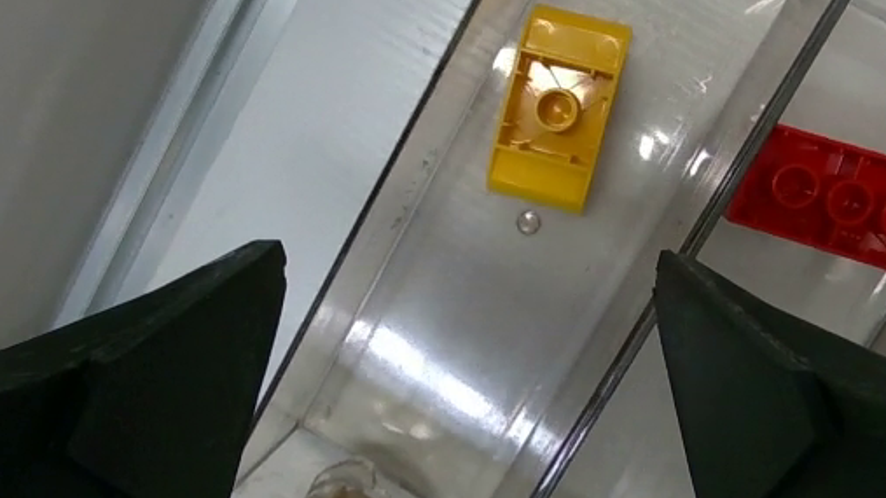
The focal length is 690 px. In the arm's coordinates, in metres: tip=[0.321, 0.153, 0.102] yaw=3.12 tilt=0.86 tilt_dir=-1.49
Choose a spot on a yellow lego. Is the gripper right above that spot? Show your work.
Yellow lego: pixel (568, 63)
Going straight down, the gripper lands at: (507, 229)
Offset right in the picture: about 0.021 m
Offset up in the picture: about 0.052 m
Picture right, in the arm's axes = (cos(yaw), sin(yaw)) = (cos(3.12), sin(3.12)) = (-1.000, 0.022)
Picture up, in the arm's axes = (-sin(yaw), cos(yaw)) = (-0.022, -1.000)
Move = offset right * picture right + offset up * picture up = 0.021 * (-1.000, 0.022) + 0.052 * (-0.022, -1.000) = (-0.022, -0.052) m
Target = tip + move = (0.321, 0.153) + (-0.022, -0.052) = (0.299, 0.101) m
Length of the move = sqrt((-0.022)^2 + (-0.052)^2) = 0.056 m
Lined up (within 0.02 m)? 0.056 >= 0.02, so no
